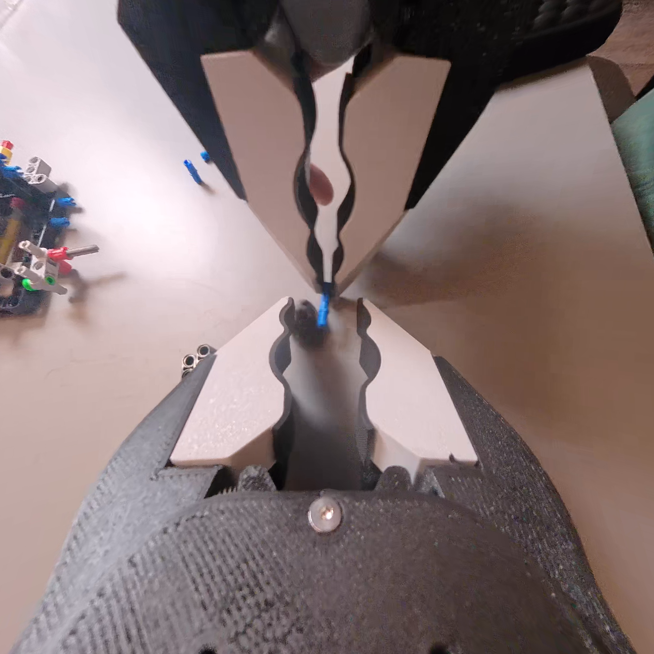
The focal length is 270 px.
[request] How far is the spot at (x=67, y=625) located from the spot at (x=93, y=236)? (Unit: centimetres)
[reply] 20.4 cm
[request] what is distance of the spot at (x=67, y=625) to the camera
(Unit: centimetres)
[reply] 4.0 cm
[request] Determine the distance from the spot at (x=626, y=94) to the spot at (x=74, y=217). (Unit: centimetres)
[reply] 53.6 cm
[request] Which is closer to where the photo was taken from, the spot at (x=253, y=176) or the spot at (x=626, y=94)?
[reply] the spot at (x=253, y=176)
[request] From this vantage point, how far off is the spot at (x=74, y=217)? (Unit: centimetres)
[reply] 18.1 cm
[request] Measure the spot at (x=26, y=136) to the spot at (x=253, y=176), straight line. (Unit: centimetres)
[reply] 24.4 cm
